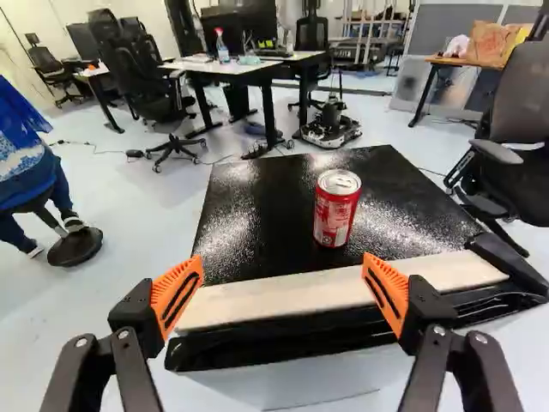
What is the depth value of the point at (244, 21)? A rough figure will do.
68 inches

What distance is the point at (97, 286) from the camera at? A rough figure will do.
46 inches

What's the distance to the point at (248, 350) from the camera position? A rough figure will do.
9 inches

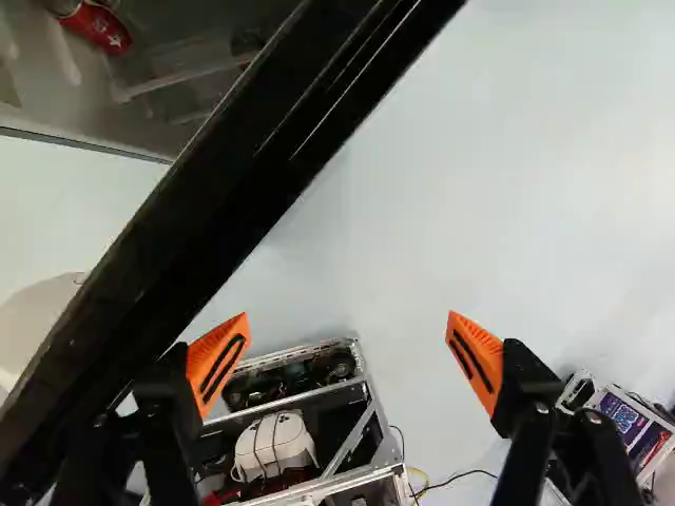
What is the depth value of the point at (387, 237)? A rough figure will do.
37 inches

What distance is the point at (410, 193) from the camera at? A rough figure will do.
36 inches

What's the distance to the point at (304, 266) from the camera position? A rough figure will do.
36 inches

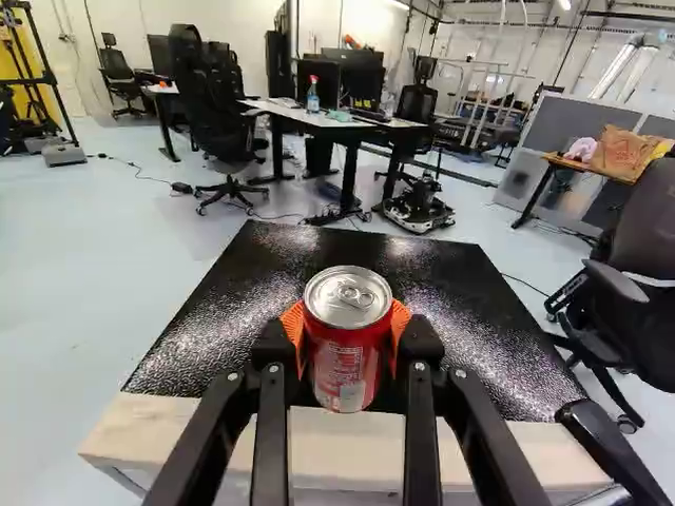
What is the depth value of the point at (207, 425)? A rough figure will do.
4 inches

What distance is the point at (546, 221) from the camera at? A rough figure will do.
115 inches

What's the distance to the point at (98, 187) from the camera position? A rough figure will do.
90 inches

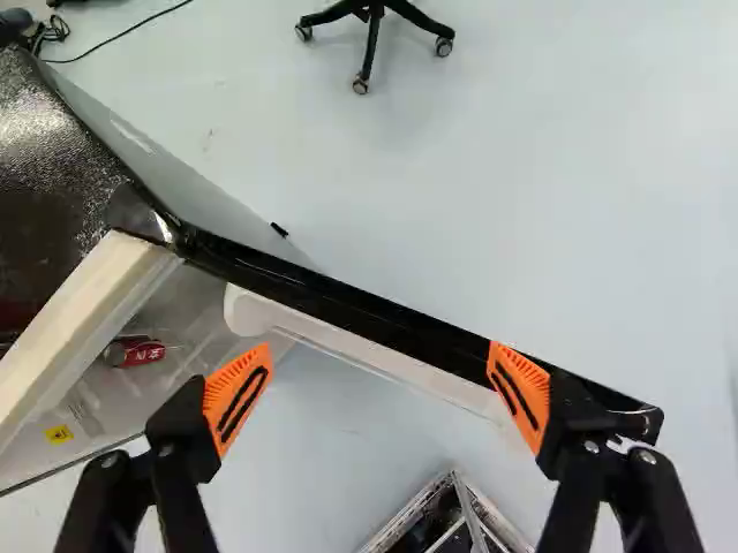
What is the depth value of the point at (158, 222)? A rough figure will do.
10 inches

What distance is the point at (292, 433) from the camera at? A rough figure will do.
40 inches

What's the distance to the point at (424, 29) from the camera position? A rough figure will do.
42 inches

